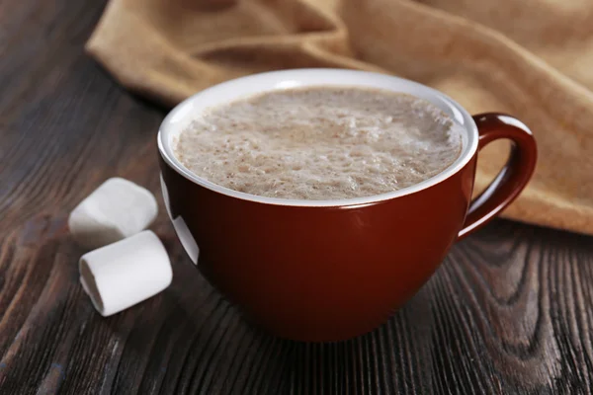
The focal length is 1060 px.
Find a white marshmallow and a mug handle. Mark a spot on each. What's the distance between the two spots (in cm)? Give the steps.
White marshmallow: at (126, 273), depth ~ 35.7 cm
Mug handle: at (507, 173), depth ~ 36.1 cm
Difference across the image ~ 13.3 cm
Depth difference = 36.1 - 35.7 = 0.4 cm
Total distance = sqrt(difference across the image**2 + depth difference**2) = sqrt(13.3**2 + 0.4**2) = 13.3 cm
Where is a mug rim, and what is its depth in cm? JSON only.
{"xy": [311, 80], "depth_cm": 38.4}
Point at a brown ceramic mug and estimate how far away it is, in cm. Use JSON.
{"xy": [333, 235], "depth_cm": 30.3}
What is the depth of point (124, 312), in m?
0.360
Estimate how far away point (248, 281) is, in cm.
32.0
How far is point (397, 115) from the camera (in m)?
0.360
